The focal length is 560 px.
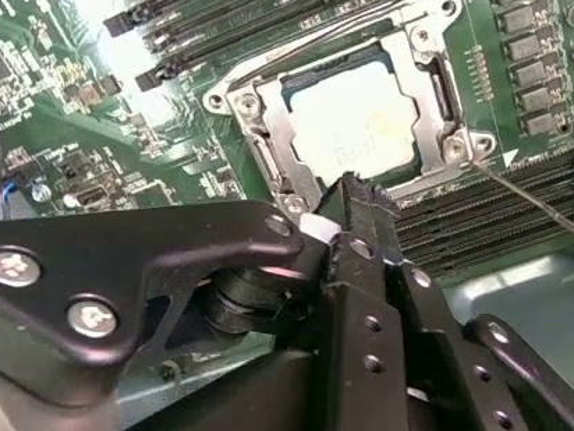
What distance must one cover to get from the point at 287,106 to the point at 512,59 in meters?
0.085

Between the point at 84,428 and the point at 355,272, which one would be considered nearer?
the point at 84,428

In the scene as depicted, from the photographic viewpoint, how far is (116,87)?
8.65 inches

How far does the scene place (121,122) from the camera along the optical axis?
0.227 m

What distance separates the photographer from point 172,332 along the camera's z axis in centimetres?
10.1

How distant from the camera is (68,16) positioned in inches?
8.24

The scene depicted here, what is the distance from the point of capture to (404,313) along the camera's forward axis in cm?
10.9

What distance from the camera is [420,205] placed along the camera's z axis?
235 millimetres

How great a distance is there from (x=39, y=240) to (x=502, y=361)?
8.5cm

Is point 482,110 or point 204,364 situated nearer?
point 482,110

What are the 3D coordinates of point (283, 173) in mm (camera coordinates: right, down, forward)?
(-1, -17, 227)

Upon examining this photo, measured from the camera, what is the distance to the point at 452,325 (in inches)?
4.21

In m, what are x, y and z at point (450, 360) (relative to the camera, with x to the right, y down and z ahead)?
(0.028, 0.024, 0.091)

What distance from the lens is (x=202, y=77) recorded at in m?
0.217

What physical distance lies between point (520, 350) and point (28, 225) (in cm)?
9.3

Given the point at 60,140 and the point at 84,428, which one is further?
the point at 60,140
